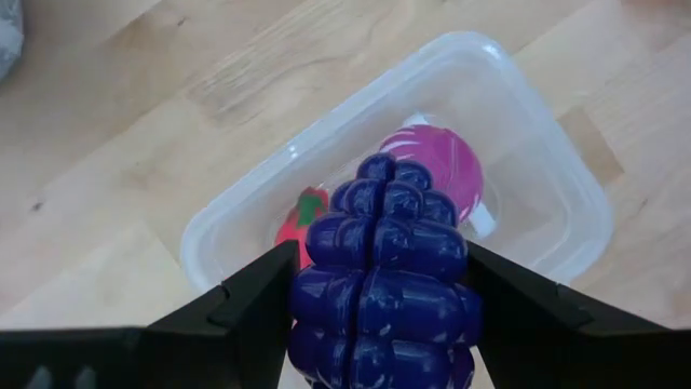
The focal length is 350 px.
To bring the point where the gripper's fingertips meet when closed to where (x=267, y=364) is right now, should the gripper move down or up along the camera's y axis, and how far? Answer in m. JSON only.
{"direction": "down", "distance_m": 0.017}

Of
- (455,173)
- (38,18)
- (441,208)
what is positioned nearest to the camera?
(441,208)

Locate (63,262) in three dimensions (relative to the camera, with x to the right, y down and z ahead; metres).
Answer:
(-0.169, 0.038, 0.205)

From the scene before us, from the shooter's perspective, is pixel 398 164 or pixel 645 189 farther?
pixel 645 189

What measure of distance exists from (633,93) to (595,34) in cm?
4.1

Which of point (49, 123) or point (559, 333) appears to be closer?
point (559, 333)

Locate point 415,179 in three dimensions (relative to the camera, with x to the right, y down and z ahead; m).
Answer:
(0.018, -0.005, 0.093)

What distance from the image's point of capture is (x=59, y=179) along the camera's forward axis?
0.666ft

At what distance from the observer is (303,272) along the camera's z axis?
84mm

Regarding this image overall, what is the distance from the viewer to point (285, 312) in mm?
86

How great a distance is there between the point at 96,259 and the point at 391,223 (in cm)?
20.5

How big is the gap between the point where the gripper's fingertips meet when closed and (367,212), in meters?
0.03

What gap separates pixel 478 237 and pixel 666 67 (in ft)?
0.48

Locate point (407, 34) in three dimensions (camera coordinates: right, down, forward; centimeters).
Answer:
(3.4, -9.4, 20.0)

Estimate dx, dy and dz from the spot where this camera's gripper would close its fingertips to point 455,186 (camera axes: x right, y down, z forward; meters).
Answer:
(0.038, -0.024, 0.048)

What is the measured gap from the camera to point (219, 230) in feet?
0.67

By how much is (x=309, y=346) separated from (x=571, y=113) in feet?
0.67

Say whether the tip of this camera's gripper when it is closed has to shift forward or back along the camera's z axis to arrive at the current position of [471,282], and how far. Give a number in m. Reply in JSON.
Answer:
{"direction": "back", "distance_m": 0.017}

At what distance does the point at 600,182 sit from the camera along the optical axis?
20.4cm

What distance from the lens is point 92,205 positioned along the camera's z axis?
204 millimetres

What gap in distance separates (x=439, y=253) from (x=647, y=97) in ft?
0.69

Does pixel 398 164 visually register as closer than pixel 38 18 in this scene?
Yes

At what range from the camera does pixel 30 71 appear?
0.656 ft

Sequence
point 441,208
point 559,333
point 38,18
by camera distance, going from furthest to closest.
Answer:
point 38,18 → point 441,208 → point 559,333

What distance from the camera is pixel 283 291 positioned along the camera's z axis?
8.5cm

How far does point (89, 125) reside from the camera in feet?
0.66
